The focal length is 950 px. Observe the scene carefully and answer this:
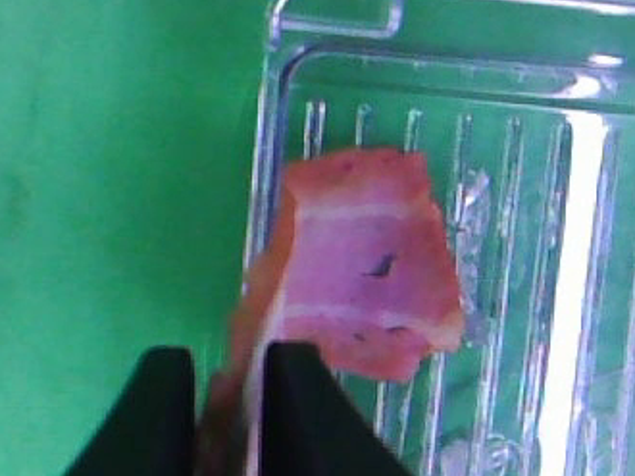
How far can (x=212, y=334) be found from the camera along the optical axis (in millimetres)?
207

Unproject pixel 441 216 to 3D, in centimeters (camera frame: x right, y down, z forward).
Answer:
(2.7, -0.5, 21.1)

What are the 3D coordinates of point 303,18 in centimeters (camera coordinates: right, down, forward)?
(-0.3, -4.7, 19.9)

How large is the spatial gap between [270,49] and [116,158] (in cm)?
4.0

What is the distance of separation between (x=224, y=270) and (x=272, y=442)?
0.329ft

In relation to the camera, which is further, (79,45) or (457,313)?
(457,313)

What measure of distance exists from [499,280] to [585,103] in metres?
0.043

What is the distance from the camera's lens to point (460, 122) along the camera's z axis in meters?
0.209

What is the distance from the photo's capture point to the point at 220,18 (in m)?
0.196

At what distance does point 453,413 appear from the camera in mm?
220

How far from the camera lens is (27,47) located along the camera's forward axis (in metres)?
0.189

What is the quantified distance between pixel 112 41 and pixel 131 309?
0.187 ft

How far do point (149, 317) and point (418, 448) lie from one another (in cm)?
6.7

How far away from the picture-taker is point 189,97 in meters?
0.198

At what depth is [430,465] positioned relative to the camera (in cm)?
22.1

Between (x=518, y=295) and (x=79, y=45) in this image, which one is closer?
(x=79, y=45)

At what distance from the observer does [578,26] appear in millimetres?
211

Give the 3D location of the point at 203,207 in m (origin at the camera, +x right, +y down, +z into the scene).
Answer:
(-0.024, -0.007, 0.202)

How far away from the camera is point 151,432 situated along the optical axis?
3.70 inches

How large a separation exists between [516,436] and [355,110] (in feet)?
0.269
